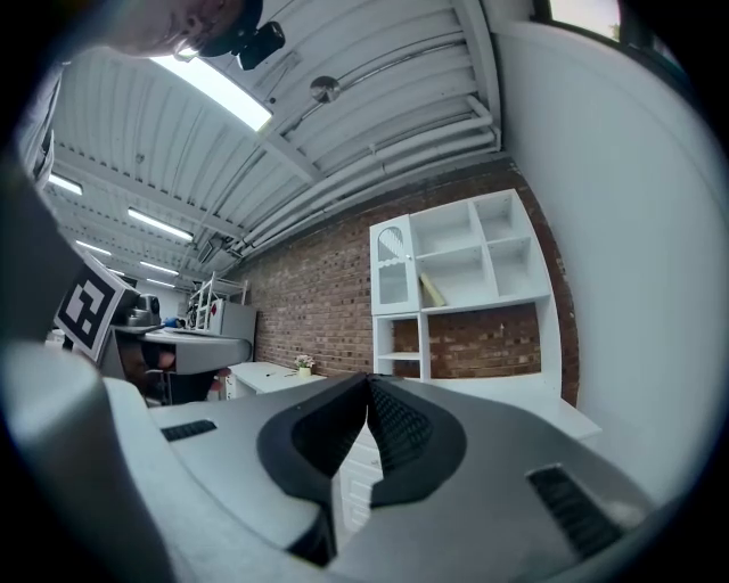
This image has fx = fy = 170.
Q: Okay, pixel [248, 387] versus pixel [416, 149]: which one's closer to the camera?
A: Pixel [416, 149].
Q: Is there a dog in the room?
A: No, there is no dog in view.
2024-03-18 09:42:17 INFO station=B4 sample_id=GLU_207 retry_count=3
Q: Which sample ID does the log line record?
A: GLU_207
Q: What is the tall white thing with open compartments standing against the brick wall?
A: It is a white shelving unit with a desk surface at its base.
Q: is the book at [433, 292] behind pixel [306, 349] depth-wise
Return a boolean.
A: False
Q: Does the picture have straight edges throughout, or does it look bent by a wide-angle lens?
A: It looks strongly bent by a fisheye lens, with dark, rounded corners.
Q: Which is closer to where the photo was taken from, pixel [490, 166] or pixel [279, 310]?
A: Pixel [490, 166].
